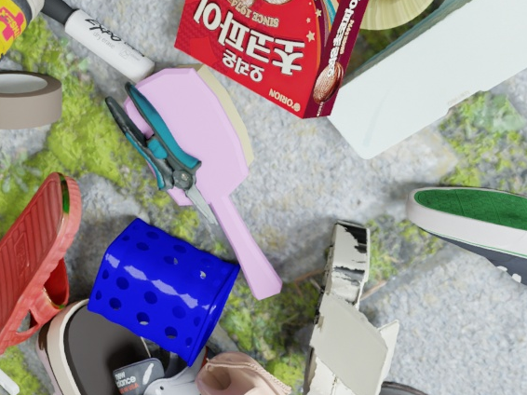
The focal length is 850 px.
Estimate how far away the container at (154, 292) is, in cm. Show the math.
Edge pixels: (100, 263), (219, 318)
True size across the line of sight ~ 12.5 cm
Size in pixels = sqrt((219 - 100)**2 + (318 - 263)**2) = 131 px
Distance from the camera = focal length * true size / size in pixels = 850 * 12.5 / 131 = 81.1 cm
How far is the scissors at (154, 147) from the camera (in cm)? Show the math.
Edge pixels: (110, 97), (217, 224)
True size across the line of sight ~ 14.6 cm
Size in pixels = sqrt((217 - 110)**2 + (224 - 97)**2) = 166 px
Distance from the camera = focal length * true size / size in pixels = 850 * 14.6 / 166 = 74.8 cm
